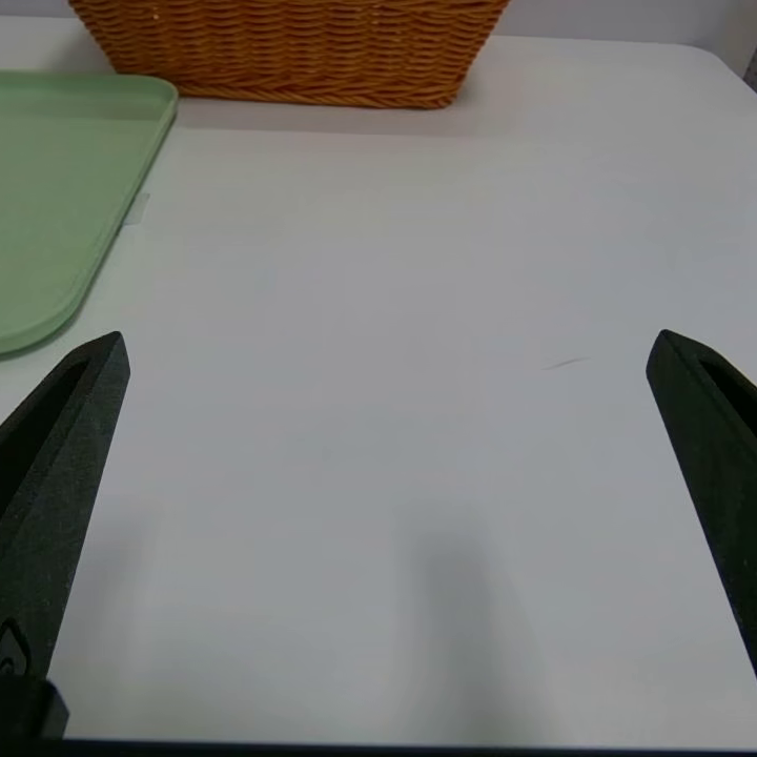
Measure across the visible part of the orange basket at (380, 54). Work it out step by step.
Physical size ≈ 23.3 cm
Edge pixels: (106, 54), (476, 54)
Apparent size = 476 − 106 = 370 px
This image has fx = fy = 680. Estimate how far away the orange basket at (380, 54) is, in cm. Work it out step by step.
Depth = focal length × physical size / apparent size = 680 × 23.3 / 370 = 42.8 cm
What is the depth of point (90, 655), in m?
0.184
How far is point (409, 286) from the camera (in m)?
0.306
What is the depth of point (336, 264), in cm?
31.7
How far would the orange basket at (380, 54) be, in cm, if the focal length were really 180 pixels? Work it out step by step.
Depth = focal length × physical size / apparent size = 180 × 23.3 / 370 = 11.3 cm
